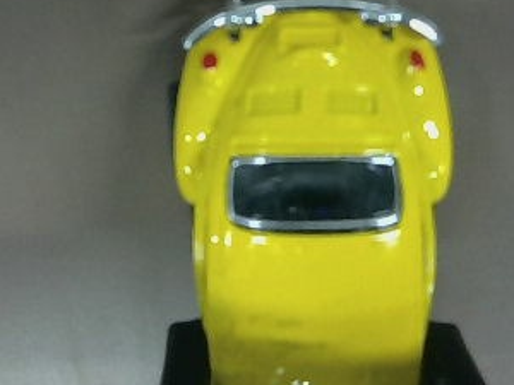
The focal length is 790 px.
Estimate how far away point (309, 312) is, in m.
0.124
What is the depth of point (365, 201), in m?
0.121
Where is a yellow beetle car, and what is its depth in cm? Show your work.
Pixel: (310, 127)
Edges: (194, 238), (434, 238)
Apparent size = 434 - 194 = 240 px
Real size ≈ 3.8 cm
Distance = focal length × real size / apparent size = 790 × 3.8 / 240 = 12.5 cm
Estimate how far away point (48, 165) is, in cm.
15.5
